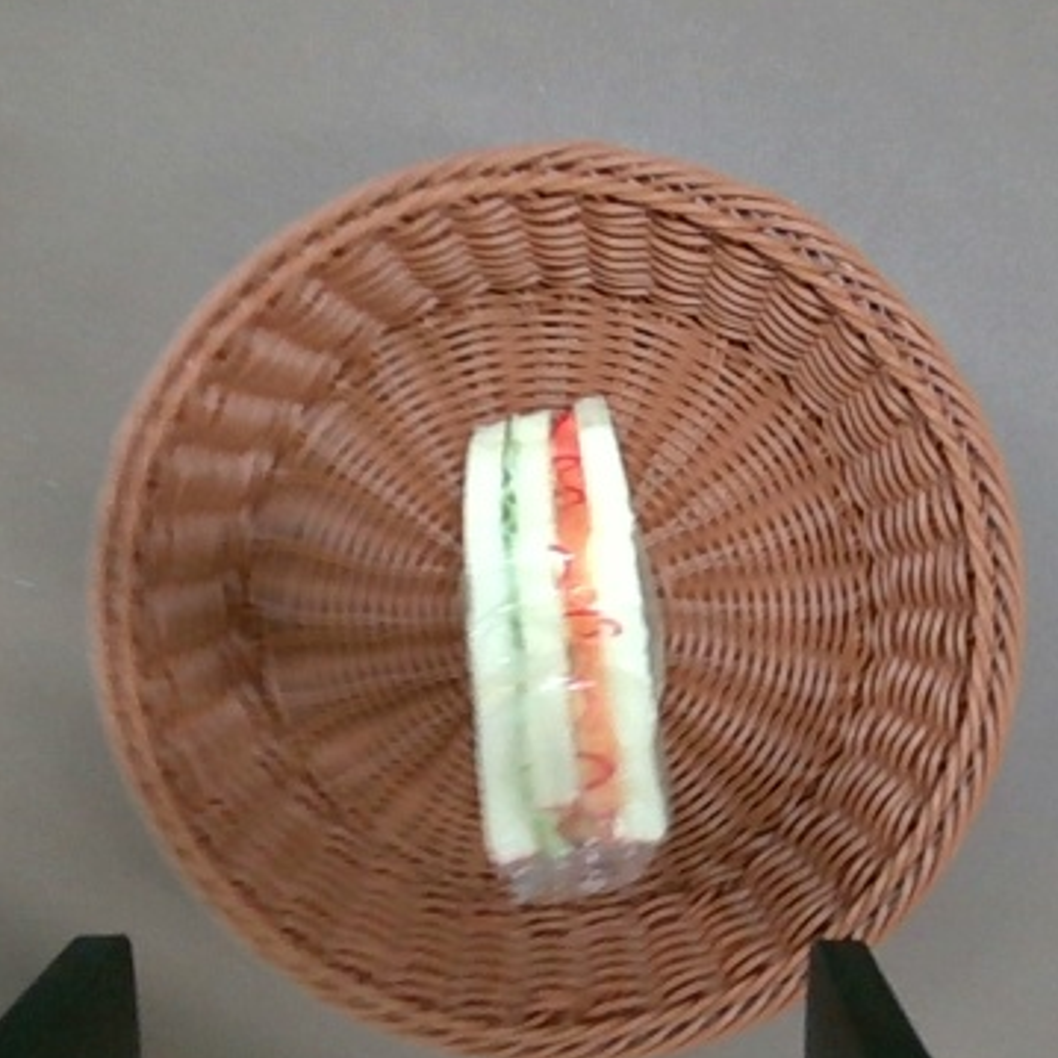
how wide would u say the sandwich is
about 50 millimetres
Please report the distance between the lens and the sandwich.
about 311 millimetres
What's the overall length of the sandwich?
about 141 millimetres
